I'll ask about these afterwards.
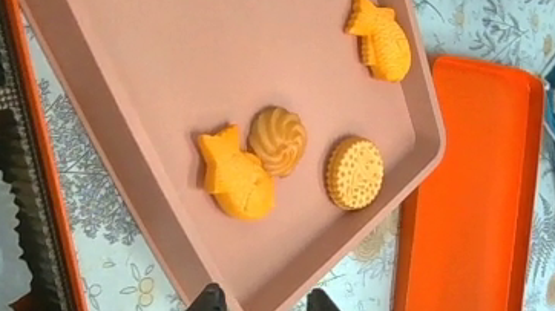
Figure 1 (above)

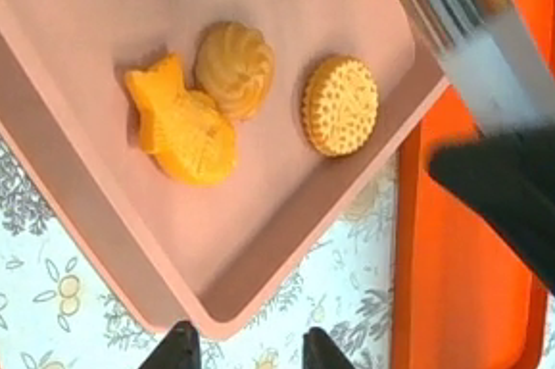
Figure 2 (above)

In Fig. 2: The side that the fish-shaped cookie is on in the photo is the left.
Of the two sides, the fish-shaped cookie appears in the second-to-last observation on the right.
